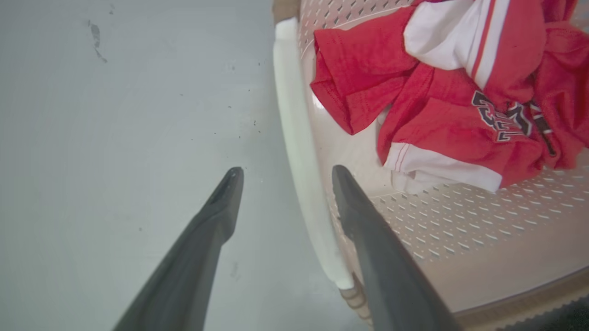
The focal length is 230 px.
How far off is the surface at (356, 207) from whoever took this picture (inches)? Roughly is fine. Answer in JSON.
=> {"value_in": 3}
Is the surface at (347, 181) in excess of 6 inches from the lens? Answer in JSON.
=> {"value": false}
How far is the surface at (356, 207) to the surface at (512, 136) (inches)? Roughly is fine. Answer in JSON.
=> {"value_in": 8}
Quick sanity check: the surface at (512, 136) more than 4 inches out from the camera? Answer in JSON.
=> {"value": true}
